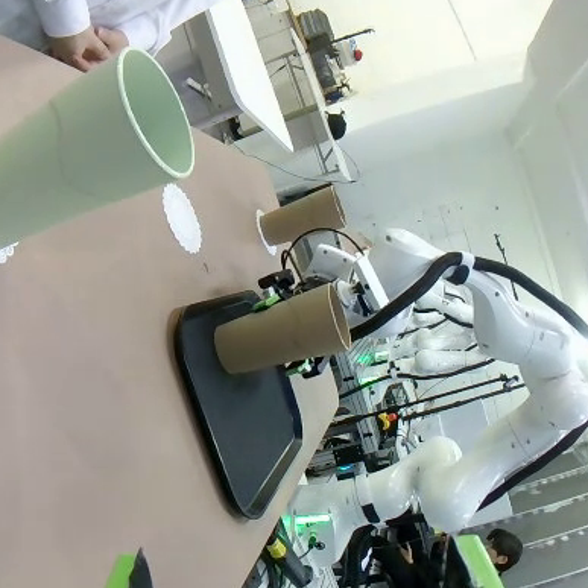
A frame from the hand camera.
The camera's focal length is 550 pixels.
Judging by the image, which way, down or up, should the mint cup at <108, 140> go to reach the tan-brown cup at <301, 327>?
down
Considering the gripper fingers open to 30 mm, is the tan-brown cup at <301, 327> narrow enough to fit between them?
no
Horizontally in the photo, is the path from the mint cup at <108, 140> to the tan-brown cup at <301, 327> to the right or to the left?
right
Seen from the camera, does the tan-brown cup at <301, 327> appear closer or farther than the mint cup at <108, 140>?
farther
